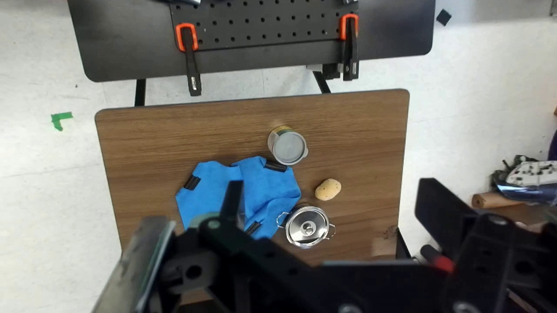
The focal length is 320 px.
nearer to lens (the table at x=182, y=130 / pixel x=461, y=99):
table at x=182, y=130
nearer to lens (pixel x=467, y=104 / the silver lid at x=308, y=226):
silver lid at x=308, y=226
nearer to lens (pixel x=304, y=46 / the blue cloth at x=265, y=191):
pixel x=304, y=46
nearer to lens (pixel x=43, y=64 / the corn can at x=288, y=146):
corn can at x=288, y=146
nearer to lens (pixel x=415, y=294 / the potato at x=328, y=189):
pixel x=415, y=294
